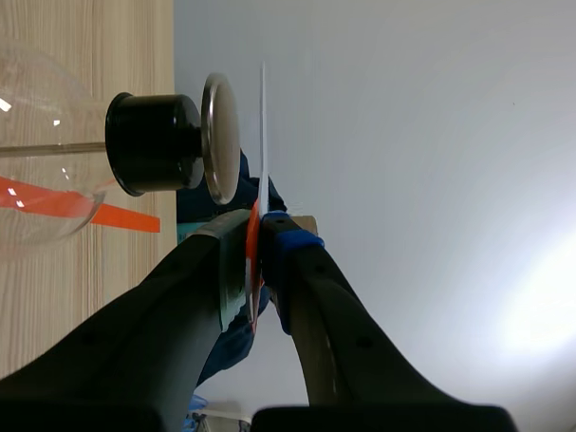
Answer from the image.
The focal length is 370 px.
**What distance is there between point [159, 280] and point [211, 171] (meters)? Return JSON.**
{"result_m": 0.054}

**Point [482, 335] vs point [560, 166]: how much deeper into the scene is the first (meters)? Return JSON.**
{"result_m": 0.450}

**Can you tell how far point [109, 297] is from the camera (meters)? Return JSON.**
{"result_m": 0.340}

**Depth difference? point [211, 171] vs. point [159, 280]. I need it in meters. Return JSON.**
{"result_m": 0.045}

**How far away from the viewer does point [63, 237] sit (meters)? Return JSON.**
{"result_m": 0.281}

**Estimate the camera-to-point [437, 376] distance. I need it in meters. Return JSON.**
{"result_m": 1.662}

